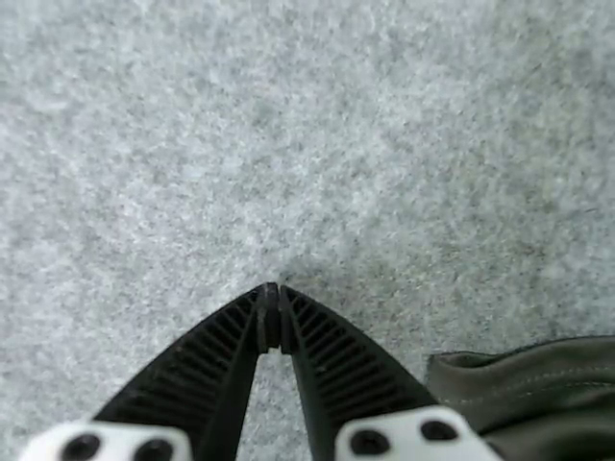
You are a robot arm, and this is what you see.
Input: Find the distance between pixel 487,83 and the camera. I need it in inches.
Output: 4.6
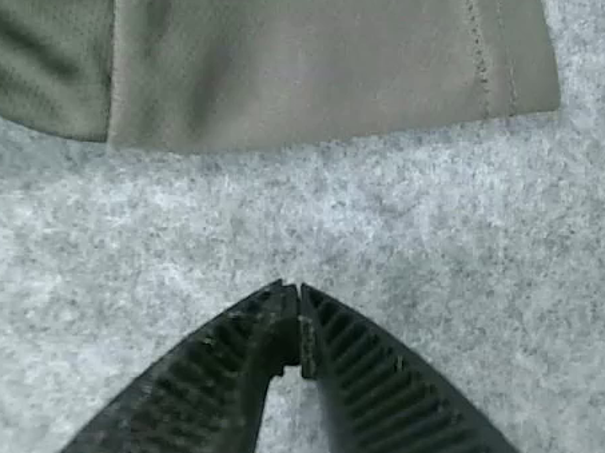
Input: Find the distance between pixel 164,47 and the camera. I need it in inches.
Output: 5.5
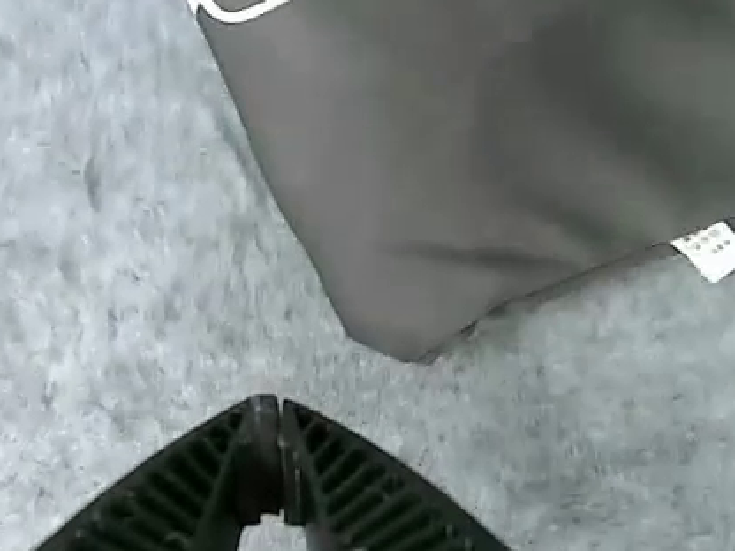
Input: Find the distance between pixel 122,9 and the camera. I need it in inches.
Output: 8.2
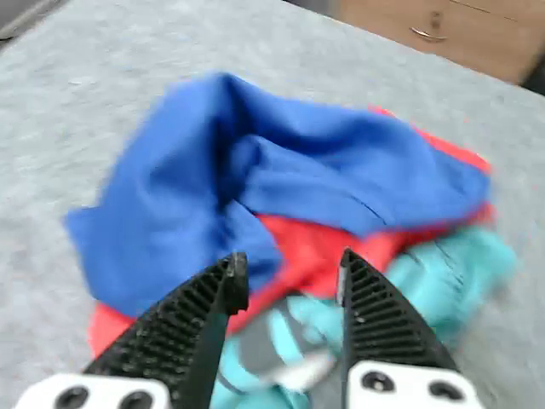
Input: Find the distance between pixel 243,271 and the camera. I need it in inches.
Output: 4.7
